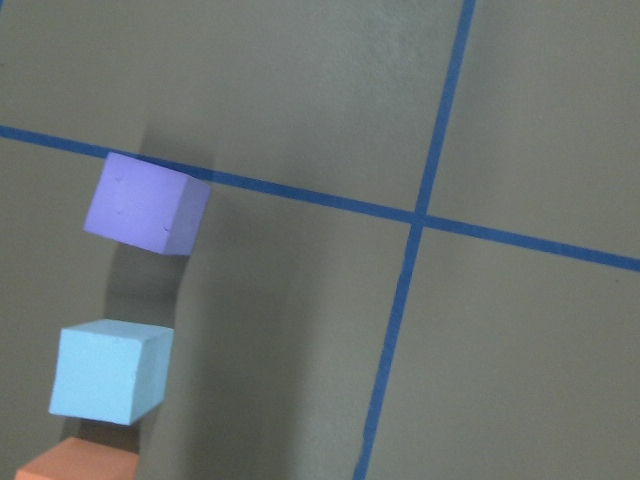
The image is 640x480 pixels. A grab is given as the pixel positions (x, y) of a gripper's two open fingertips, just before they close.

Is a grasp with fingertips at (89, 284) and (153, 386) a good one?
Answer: No

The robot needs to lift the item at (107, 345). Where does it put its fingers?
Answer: [[113, 427], [145, 309]]

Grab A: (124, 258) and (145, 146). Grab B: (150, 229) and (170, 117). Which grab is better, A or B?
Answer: A

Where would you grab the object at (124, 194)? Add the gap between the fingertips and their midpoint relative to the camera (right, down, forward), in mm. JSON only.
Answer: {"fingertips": [[137, 259], [168, 153]], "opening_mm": 81, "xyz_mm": [-123, -23, 339]}

